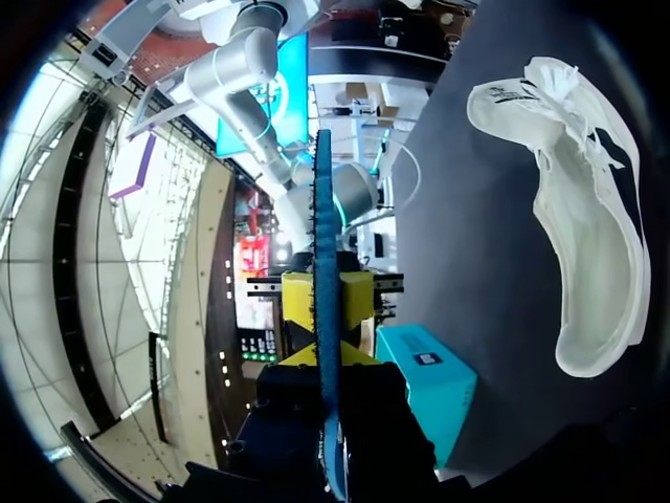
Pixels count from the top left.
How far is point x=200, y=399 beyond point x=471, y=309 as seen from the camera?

approx. 3.87 metres

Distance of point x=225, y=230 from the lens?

approx. 5.80 metres

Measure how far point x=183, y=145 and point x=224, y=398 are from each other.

approx. 7.12 metres

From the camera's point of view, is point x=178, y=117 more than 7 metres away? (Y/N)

N

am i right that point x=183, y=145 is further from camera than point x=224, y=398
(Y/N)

N

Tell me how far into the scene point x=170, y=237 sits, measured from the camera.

approx. 4.42 metres

